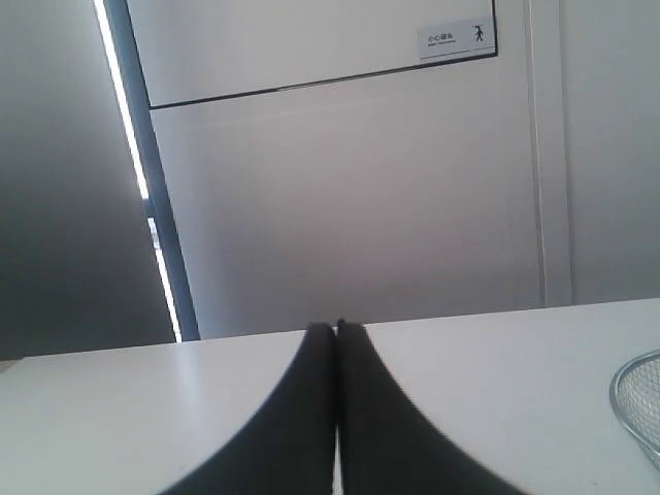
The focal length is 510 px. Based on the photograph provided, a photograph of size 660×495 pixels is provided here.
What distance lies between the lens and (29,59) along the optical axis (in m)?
0.797

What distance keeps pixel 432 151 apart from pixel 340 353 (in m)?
0.812

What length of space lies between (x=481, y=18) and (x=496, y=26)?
0.029m

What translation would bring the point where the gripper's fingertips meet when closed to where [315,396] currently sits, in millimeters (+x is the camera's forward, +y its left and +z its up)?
(-36, 4, 4)

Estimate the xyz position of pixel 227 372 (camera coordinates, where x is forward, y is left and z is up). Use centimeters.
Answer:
(68.3, 13.5, -19.9)

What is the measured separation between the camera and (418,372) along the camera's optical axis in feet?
1.975

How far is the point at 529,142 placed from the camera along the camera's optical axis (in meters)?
0.863

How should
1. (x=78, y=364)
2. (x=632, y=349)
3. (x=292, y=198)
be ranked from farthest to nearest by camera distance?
1. (x=292, y=198)
2. (x=78, y=364)
3. (x=632, y=349)

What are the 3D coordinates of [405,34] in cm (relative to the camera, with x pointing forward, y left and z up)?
(83.6, -12.7, 31.1)

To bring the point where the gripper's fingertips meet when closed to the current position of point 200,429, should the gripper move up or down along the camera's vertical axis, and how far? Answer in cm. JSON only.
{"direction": "down", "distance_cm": 19.3}

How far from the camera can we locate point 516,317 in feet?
2.362

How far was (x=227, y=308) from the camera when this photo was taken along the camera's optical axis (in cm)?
97.2

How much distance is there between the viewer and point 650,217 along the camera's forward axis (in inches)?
34.47

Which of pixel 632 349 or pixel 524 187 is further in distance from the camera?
pixel 524 187

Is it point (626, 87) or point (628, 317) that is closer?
point (628, 317)

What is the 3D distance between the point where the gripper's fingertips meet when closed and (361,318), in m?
0.850

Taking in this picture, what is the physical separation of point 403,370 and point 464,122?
451 mm

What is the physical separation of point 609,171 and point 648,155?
0.064 metres

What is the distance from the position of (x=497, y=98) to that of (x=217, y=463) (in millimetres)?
871

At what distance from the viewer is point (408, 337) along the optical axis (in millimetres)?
699

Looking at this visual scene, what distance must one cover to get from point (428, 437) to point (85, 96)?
870 mm

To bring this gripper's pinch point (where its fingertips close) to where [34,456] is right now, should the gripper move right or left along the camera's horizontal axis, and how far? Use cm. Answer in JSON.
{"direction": "left", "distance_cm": 31.6}

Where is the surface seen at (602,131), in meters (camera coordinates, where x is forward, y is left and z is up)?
(0.847, -0.453, 0.154)

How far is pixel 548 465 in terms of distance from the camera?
427 millimetres

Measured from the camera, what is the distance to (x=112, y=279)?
2.889 ft

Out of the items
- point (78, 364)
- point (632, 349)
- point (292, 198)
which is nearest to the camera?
point (632, 349)
